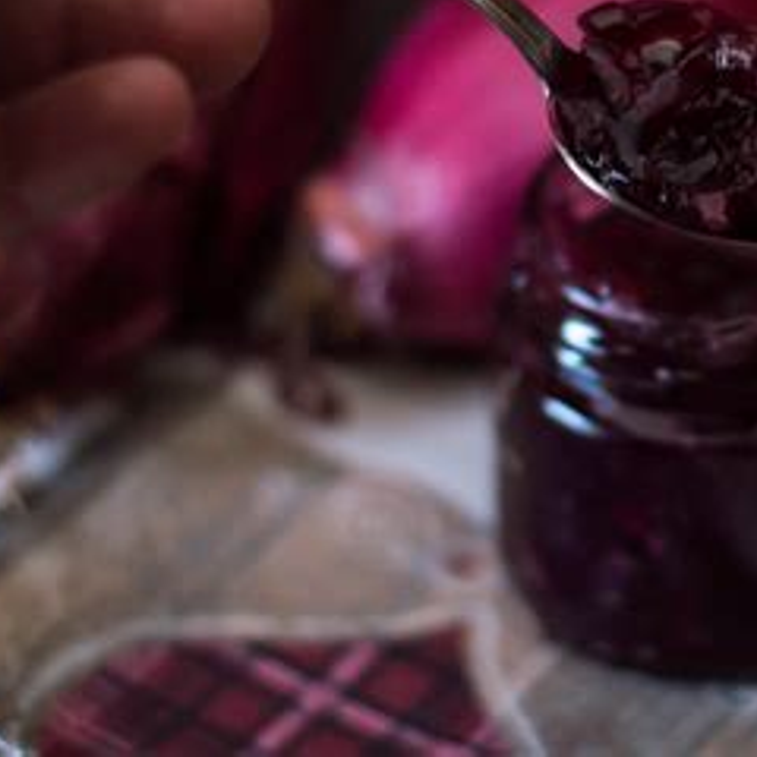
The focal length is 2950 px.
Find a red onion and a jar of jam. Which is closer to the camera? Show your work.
Red onion: at (493, 105), depth: about 45.4 cm
Jar of jam: at (701, 436), depth: about 39.7 cm
Compare the depths: 39.7 < 45.4
Closer: jar of jam
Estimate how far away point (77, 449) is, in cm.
45.4
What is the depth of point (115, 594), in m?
0.431
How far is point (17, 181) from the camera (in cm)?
39.9
